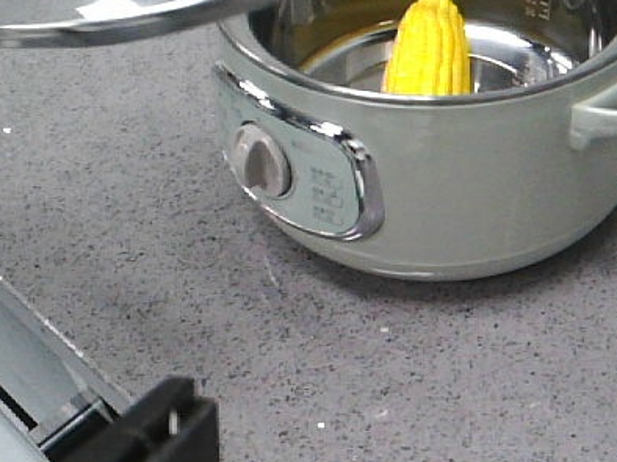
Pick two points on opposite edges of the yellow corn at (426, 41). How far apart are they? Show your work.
Real size ≈ 4.3 cm
Endpoints: (395, 41), (467, 41)
Apparent size = 467 - 395 = 72 px
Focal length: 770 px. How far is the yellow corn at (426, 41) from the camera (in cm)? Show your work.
Distance from the camera = focal length · real size / apparent size = 770 · 4.3 / 72 = 46.0 cm
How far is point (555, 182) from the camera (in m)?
0.373
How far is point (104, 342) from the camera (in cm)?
41.1
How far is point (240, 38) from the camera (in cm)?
37.2
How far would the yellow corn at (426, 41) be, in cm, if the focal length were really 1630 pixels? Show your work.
Distance from the camera = focal length · real size / apparent size = 1630 · 4.3 / 72 = 97.3 cm
